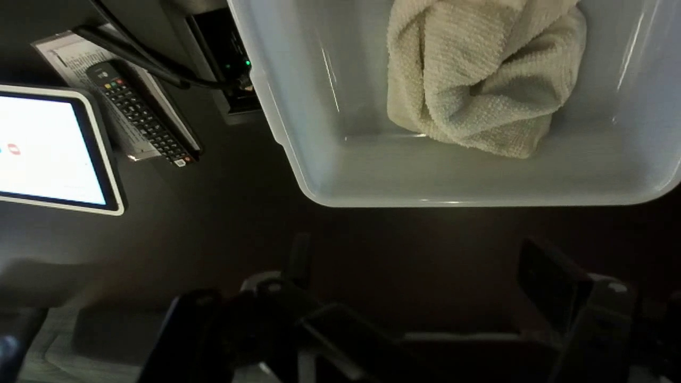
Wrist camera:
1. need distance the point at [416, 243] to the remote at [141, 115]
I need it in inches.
17.7
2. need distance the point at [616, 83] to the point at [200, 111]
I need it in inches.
18.8
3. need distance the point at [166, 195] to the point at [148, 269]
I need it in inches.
12.4
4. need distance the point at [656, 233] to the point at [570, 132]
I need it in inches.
9.1
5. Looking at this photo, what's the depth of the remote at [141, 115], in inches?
20.7
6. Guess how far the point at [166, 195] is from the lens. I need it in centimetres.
67.4
